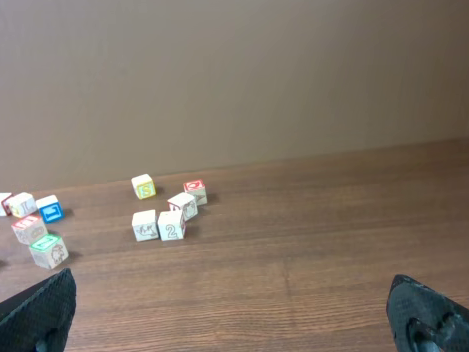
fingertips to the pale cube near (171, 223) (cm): 34.9
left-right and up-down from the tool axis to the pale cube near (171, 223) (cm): 8.2 to the left, then 17.1 down
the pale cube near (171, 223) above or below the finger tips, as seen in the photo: above
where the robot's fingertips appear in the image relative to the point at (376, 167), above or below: below
